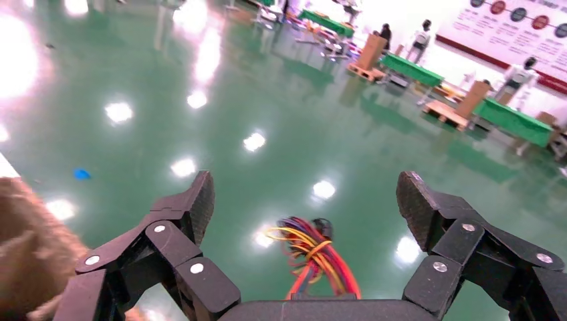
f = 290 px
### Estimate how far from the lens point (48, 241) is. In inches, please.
Roughly 11.5 inches.

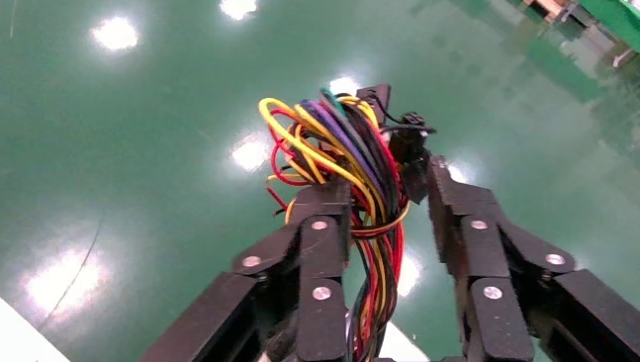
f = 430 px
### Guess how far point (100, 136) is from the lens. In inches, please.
Estimated at 53.3 inches.

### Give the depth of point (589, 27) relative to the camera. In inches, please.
192.0 inches or so.

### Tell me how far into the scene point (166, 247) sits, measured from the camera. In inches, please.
It's about 48.9 inches away.

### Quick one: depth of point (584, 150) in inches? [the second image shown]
The camera is 111.9 inches from point (584, 150).

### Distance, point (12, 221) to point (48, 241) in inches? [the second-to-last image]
My estimate is 2.1 inches.

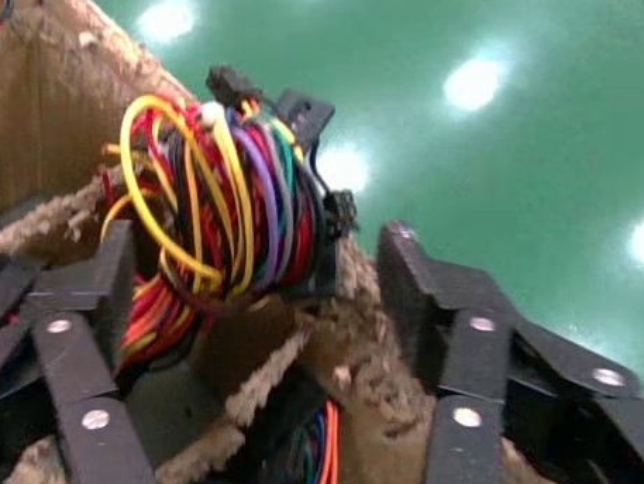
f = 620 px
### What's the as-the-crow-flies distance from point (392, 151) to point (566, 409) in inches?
The distance is about 12.8 inches.

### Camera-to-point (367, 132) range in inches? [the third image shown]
Somewhere near 16.8 inches.

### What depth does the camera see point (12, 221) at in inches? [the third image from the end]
12.0 inches, roughly.

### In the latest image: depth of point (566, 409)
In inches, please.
I'd say 4.4 inches.

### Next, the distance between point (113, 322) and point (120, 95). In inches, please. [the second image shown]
29.5 inches or so.

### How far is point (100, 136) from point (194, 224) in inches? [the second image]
15.3 inches

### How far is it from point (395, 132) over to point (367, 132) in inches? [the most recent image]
It's about 0.8 inches.

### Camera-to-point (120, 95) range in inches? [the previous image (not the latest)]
Estimated at 57.9 inches.

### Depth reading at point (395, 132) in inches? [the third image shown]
17.1 inches, roughly.

